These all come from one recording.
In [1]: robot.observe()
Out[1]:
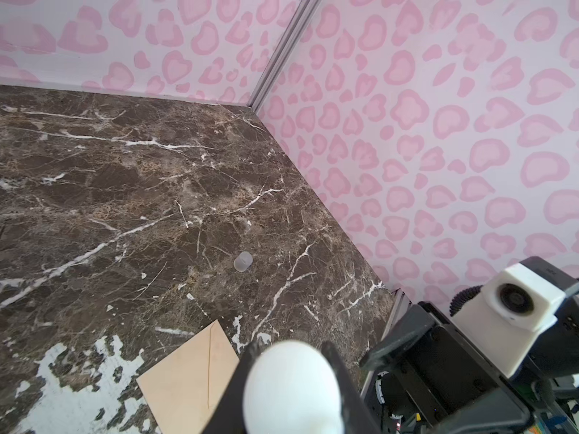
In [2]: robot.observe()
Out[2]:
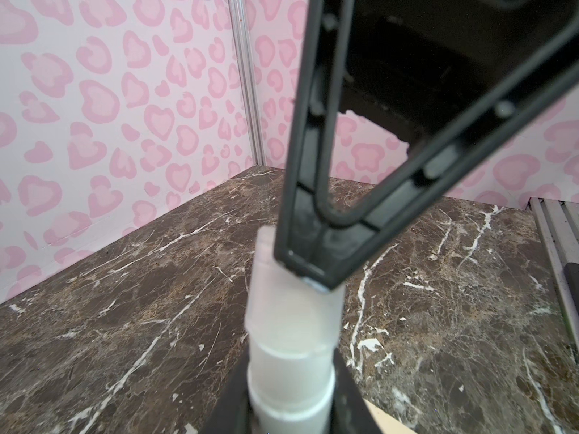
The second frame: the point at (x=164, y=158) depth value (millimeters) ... 600
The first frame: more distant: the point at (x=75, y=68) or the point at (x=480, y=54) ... point at (x=480, y=54)
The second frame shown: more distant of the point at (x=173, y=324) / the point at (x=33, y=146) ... point at (x=33, y=146)
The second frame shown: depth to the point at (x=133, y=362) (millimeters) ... 287
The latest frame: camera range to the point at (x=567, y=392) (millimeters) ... 227
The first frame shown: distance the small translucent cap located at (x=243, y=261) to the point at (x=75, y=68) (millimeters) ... 445
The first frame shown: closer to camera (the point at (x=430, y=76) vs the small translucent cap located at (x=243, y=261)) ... small translucent cap located at (x=243, y=261)
